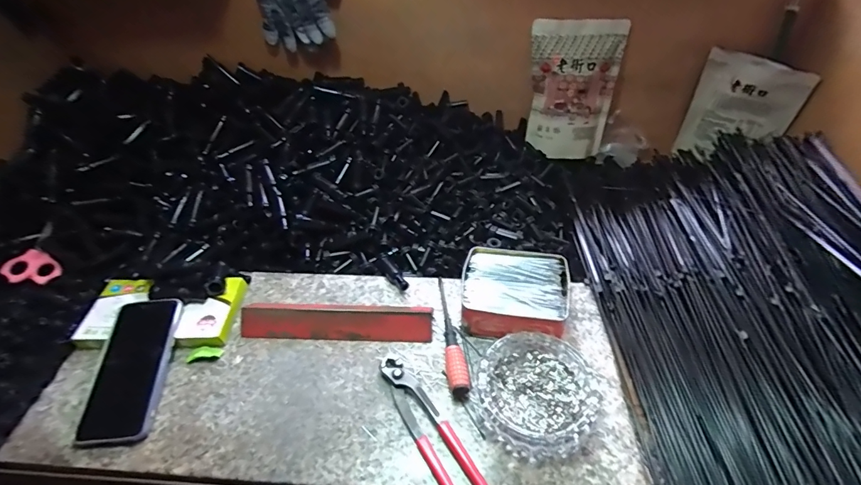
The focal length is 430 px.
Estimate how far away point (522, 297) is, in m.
0.501
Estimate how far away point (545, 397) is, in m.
0.440
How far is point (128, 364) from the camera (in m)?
0.477
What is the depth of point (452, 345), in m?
0.495
